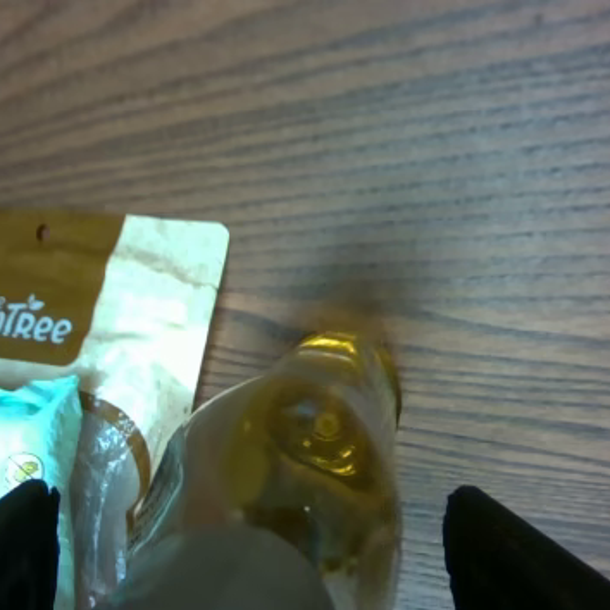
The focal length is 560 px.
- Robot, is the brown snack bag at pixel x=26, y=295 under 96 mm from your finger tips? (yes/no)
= No.
